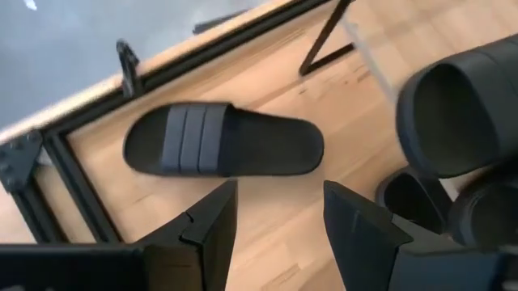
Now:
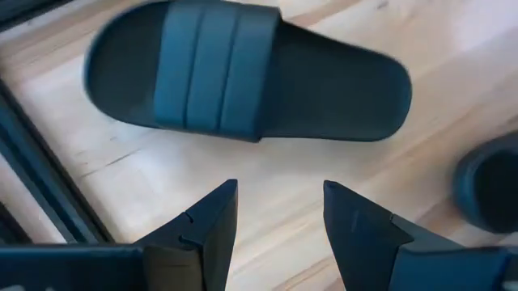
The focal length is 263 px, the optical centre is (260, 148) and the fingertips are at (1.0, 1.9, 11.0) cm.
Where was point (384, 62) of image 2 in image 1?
[301, 124]
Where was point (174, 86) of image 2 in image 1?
[173, 148]
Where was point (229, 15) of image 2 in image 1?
[201, 109]
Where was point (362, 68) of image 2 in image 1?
[288, 129]
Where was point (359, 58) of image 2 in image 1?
[286, 123]
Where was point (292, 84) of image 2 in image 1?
[244, 142]
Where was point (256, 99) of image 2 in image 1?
[218, 150]
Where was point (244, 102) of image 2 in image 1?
[211, 152]
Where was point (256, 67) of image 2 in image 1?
[216, 133]
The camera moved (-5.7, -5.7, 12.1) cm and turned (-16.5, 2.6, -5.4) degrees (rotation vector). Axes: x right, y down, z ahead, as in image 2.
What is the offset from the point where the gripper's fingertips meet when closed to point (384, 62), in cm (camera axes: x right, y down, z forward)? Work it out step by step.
Match in image 1: (301, 124)
Lens distortion: small
Without the rotation = (301, 124) rotated by (16.5, -2.6, 5.4) degrees = (297, 48)
Disparity in x = 297 - 384 = -87 px
Pixels from centre = 297 - 260 = 37 px
Depth = (focal length * move right - pixels from centre * move ahead) / disparity = (263 * (-5.7) - 37 * 12.1) / (-87) = (-1499.1 - 447.7) / (-87) = -1946.8 / (-87) = 22.4 cm
Right of the camera ~ 10.7 cm
Down from the camera ~ -7.4 cm
From the fingertips = (right, down, depth) - fingertips = (10.7, -7.4, 22.4) - (1.0, 1.9, 11.0) = (9.7, -9.3, 11.4) cm
Between the fingers? no
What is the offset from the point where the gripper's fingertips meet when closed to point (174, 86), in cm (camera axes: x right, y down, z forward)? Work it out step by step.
Match in image 1: (173, 148)
Lens distortion: small
Without the rotation = (173, 148) rotated by (16.5, -2.6, 5.4) degrees = (159, 60)
Disparity in y = 60 - 86 = -26 px
Pixels from centre = 60 - 148 = -88 px
Depth = (focal length * move down - pixels from centre * move ahead) / disparity = (263 * (-5.7) - (-88) * 12.1) / (-26) = (-1499.1 - (-1064.8)) / (-26) = -434.3 / (-26) = 16.7 cm
Right of the camera = (x - centre x) * depth / focal length = (174 - 260) * 16.7 / 263 = -5.5 cm
Down from the camera = (y - centre y) * depth / focal length = (86 - 148) * 16.7 / 263 = -3.9 cm
From the fingertips = (right, down, depth) - fingertips = (-5.5, -3.9, 16.7) - (1.0, 1.9, 11.0) = (-6.5, -5.8, 5.7) cm
Between the fingers? no
